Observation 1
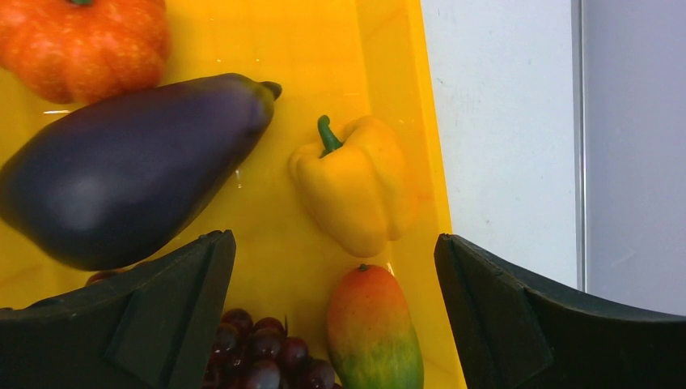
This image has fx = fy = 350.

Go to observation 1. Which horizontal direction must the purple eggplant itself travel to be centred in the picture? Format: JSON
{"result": "right"}
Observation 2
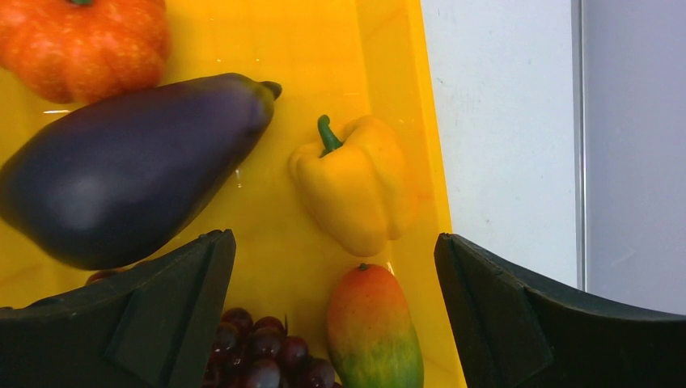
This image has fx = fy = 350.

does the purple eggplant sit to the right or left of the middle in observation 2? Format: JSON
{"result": "left"}
